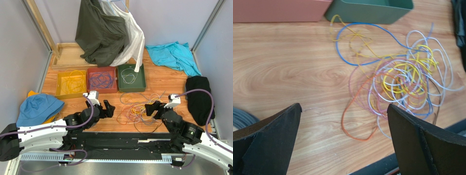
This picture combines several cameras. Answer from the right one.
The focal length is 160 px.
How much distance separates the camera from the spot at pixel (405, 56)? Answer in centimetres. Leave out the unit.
37.8
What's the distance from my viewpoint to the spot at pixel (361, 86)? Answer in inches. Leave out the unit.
11.8
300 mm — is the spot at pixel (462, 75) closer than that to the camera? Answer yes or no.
No.
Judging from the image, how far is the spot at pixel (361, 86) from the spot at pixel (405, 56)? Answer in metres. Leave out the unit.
0.152
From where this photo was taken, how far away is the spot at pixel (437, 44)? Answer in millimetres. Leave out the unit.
457
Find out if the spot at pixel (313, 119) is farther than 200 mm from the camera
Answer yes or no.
Yes.
